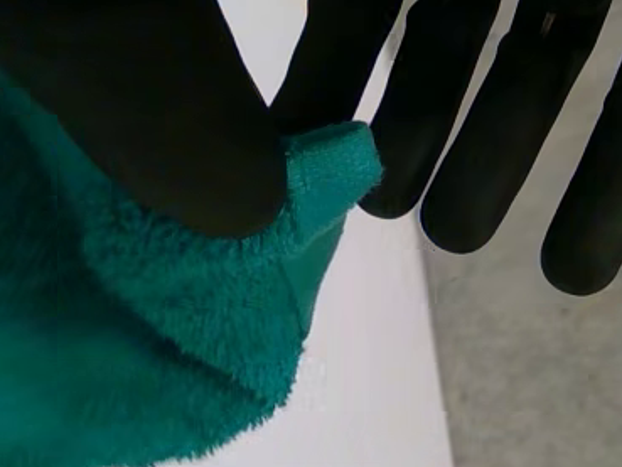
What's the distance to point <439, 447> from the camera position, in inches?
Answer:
Somewhere near 21 inches.
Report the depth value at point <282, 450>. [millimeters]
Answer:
323 millimeters, roughly.
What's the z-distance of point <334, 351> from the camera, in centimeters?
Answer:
It's roughly 39 centimeters from the lens.
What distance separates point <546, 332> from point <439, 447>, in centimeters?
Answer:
roughly 13 centimeters
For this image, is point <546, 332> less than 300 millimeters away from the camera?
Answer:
No.
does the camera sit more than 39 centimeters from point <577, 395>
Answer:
Yes.
